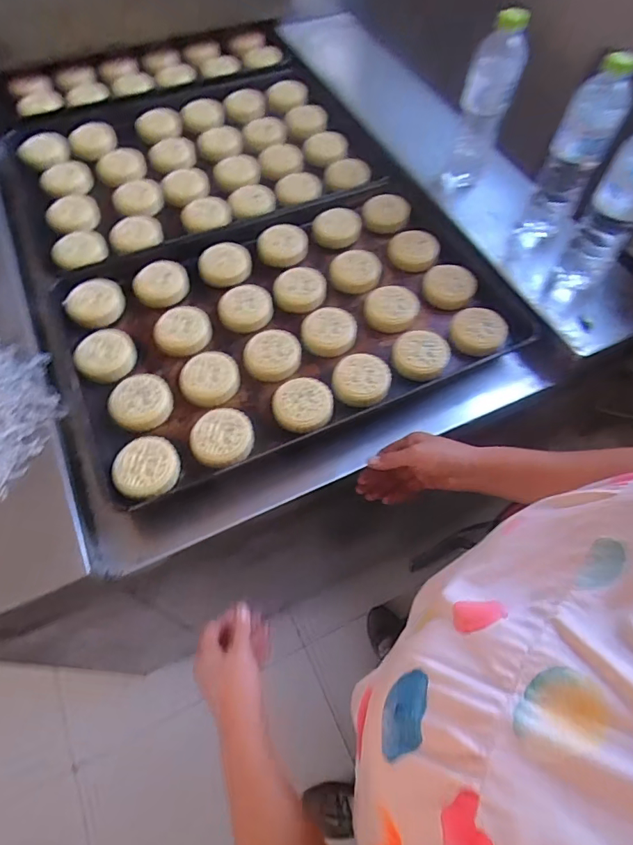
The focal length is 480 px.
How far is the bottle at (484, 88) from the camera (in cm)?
73.7
